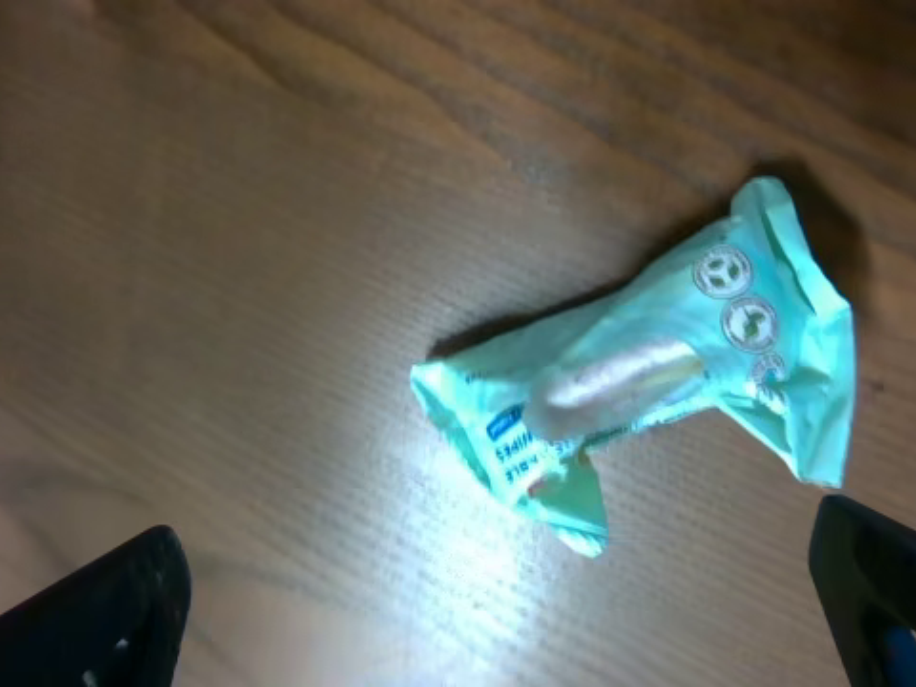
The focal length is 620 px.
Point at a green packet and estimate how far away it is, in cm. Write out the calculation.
Pixel: (722, 334)
Edge pixels: (497, 497), (848, 304)
Size in pixels = √((848 − 497)² + (497 − 304)²) = 401 px
Actual size ≈ 10.3 cm
Distance from the camera = focal length × actual size ÷ size in pixels = 620 × 10.3 ÷ 401 = 15.9 cm
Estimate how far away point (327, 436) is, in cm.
23.6
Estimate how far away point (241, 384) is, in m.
0.240
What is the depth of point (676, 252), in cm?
16.8
